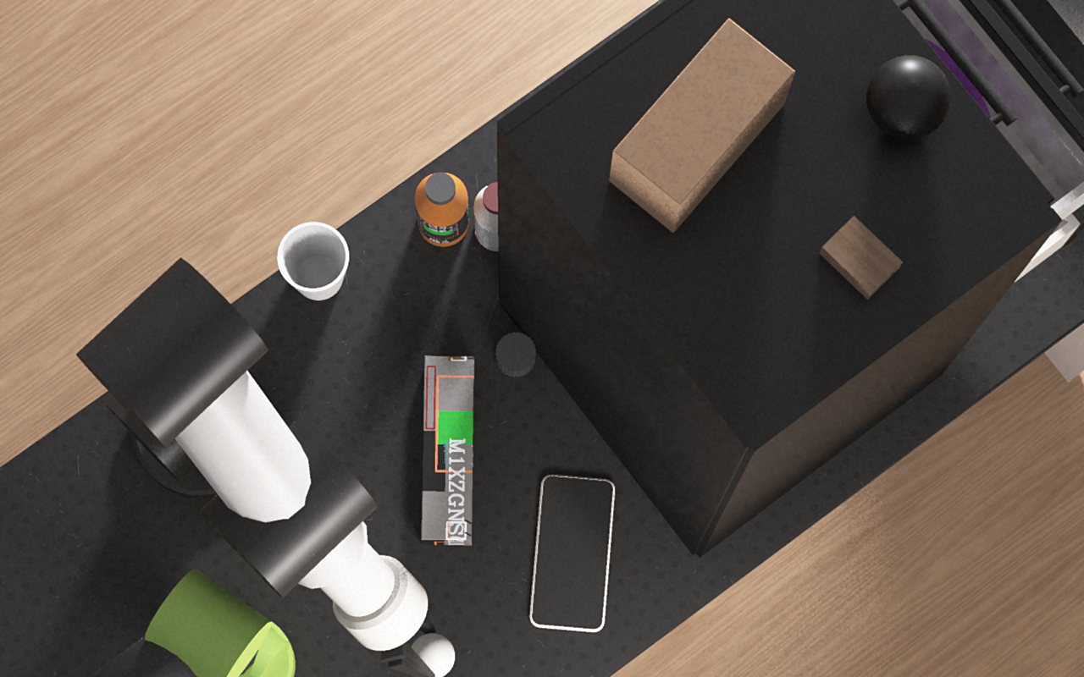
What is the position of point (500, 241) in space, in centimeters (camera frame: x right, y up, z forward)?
(-3.9, 9.0, 262.1)

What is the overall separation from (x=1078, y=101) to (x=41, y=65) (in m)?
1.528

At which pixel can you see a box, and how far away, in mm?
[447, 450], 2817 mm

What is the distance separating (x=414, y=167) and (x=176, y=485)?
107.9 cm

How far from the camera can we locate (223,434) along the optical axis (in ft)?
7.593

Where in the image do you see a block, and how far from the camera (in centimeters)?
(860, 257), 222.2 centimeters

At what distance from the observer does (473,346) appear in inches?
113.33

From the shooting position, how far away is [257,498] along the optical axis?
238.1cm

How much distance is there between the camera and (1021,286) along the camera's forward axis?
2899mm

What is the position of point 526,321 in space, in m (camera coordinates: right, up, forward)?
(-0.016, 0.017, 2.801)

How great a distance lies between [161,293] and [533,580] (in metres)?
0.696

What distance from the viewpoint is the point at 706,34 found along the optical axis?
2.281 m

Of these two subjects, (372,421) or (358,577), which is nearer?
(358,577)

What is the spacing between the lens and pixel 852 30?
228.3 centimetres

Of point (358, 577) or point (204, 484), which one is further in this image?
point (204, 484)

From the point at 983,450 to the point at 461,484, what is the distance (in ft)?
3.729

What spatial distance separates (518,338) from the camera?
285.1 cm

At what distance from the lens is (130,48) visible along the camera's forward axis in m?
3.832

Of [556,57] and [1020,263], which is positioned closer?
[1020,263]
